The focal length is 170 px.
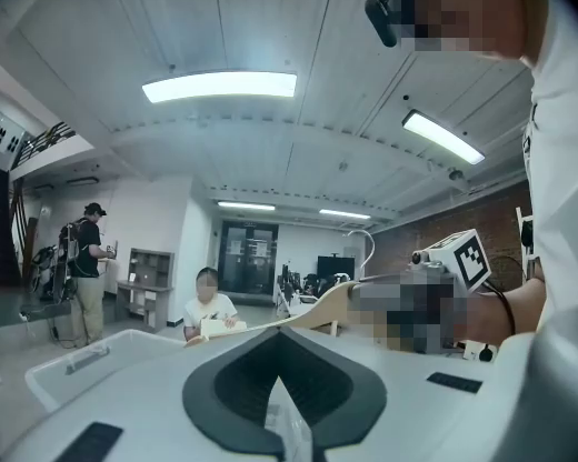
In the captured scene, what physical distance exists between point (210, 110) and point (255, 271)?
383.4 centimetres

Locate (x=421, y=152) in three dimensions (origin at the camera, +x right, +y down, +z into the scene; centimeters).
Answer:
(191.5, -114.7, 200.8)

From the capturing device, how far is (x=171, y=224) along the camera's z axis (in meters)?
2.669

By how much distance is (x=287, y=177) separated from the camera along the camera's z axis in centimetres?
310.4

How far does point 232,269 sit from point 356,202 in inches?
143.96

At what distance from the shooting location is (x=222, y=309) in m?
1.199

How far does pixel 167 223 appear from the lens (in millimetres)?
2657

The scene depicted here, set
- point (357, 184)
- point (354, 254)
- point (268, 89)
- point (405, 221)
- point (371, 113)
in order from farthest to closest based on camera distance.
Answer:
point (354, 254), point (405, 221), point (357, 184), point (371, 113), point (268, 89)

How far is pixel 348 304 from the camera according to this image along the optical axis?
208mm

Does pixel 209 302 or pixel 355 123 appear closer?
pixel 209 302

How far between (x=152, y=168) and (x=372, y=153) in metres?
3.772

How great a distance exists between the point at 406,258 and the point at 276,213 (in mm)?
3443

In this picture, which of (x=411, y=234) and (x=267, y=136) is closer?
(x=267, y=136)

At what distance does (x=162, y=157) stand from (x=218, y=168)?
1007 millimetres

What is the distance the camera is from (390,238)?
4.250 metres

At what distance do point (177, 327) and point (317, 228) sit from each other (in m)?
4.199

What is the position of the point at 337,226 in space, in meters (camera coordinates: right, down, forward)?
(1.396, -0.152, 4.795)

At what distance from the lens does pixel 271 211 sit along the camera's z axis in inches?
175.13

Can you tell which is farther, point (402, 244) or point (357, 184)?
point (402, 244)

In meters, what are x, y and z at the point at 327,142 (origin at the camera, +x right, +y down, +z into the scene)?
(0.476, -1.082, 1.937)

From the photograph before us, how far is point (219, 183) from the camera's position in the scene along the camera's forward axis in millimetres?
3386

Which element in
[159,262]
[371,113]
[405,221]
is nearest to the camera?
[371,113]

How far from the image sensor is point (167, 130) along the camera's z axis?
5.422 ft
